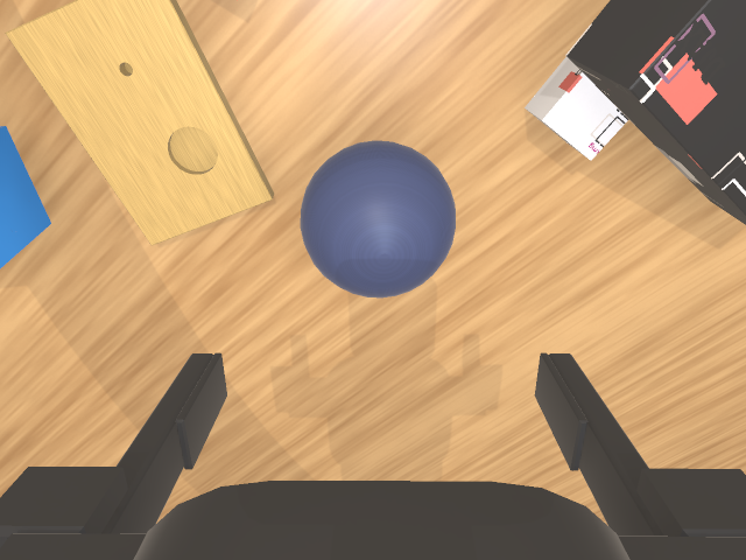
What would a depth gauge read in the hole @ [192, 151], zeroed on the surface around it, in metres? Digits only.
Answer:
0.004
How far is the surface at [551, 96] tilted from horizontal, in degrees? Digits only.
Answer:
90
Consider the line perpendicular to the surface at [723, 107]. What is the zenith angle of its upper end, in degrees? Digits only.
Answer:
16
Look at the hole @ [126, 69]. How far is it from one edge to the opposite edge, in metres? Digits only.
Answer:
0.005
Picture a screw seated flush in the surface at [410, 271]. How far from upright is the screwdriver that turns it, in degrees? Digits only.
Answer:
25
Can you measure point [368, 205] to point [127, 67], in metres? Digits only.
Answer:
0.120
